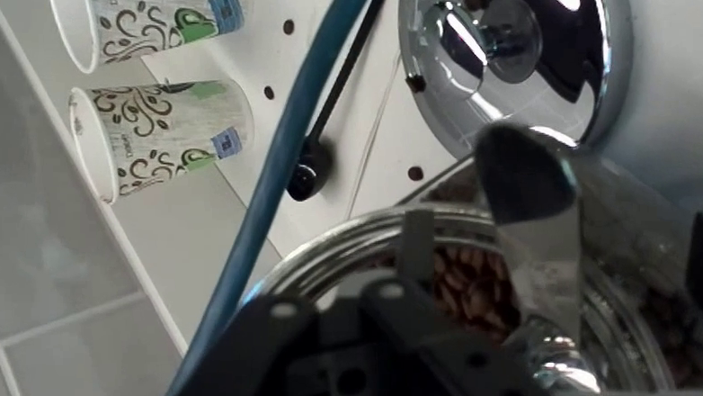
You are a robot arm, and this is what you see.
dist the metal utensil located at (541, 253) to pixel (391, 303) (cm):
5.3
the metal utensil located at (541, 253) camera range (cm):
15.5
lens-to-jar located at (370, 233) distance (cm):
20.2
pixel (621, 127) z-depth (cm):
25.8
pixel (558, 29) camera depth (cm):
25.6
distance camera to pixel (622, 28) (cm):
24.0
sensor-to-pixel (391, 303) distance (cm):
12.0
